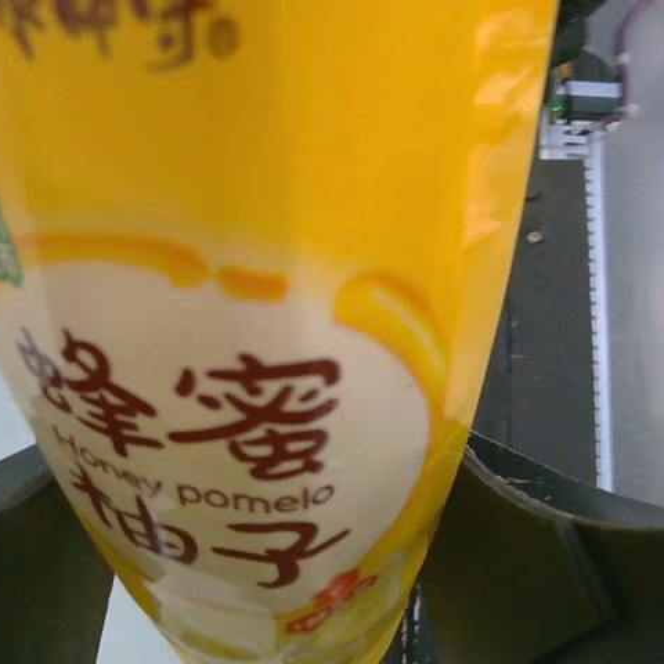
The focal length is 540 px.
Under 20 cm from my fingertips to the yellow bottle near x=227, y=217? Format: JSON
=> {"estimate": true}
